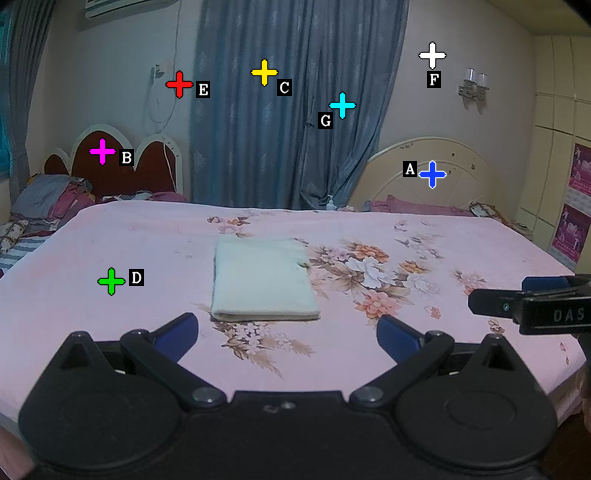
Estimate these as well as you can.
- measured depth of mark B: 164cm
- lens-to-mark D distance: 47cm
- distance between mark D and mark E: 173cm
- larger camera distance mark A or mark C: mark A
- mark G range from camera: 172cm
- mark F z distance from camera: 155cm
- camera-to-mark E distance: 159cm
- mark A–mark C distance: 152cm
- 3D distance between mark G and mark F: 95cm
